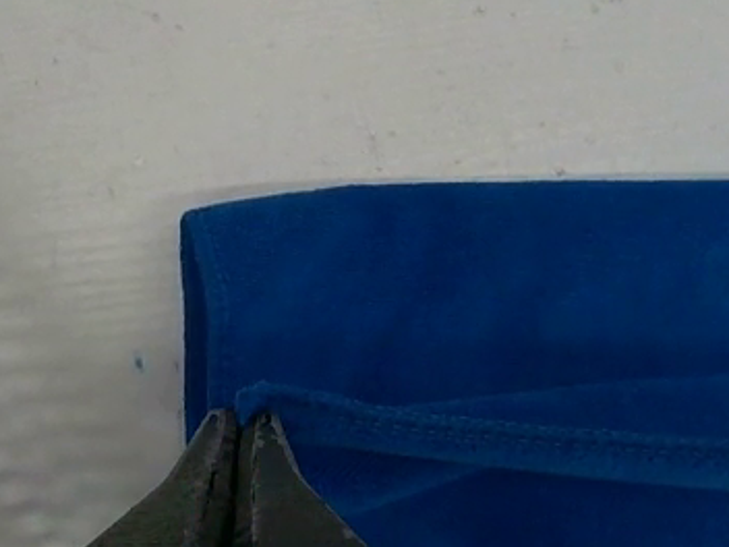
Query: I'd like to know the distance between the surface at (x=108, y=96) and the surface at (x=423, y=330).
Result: 11.1 cm
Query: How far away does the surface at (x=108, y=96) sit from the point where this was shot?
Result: 22.7 cm
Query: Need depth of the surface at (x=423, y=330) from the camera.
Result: 22.2 cm
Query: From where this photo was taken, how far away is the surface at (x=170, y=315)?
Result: 22.5 cm
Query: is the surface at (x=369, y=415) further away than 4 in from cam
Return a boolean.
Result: true
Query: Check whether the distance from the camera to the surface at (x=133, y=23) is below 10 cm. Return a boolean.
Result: false
